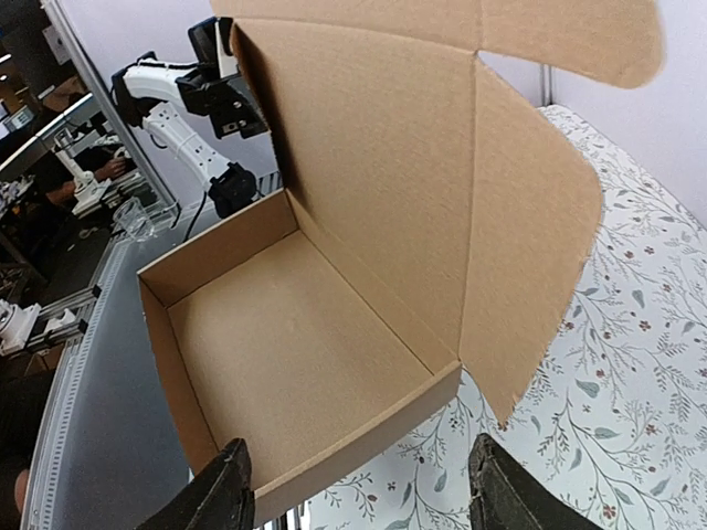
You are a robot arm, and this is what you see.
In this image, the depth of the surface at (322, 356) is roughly 30.5 centimeters.
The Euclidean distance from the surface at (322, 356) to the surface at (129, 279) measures 71.8 centimeters.
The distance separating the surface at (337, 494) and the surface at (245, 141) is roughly 77.3 centimeters.
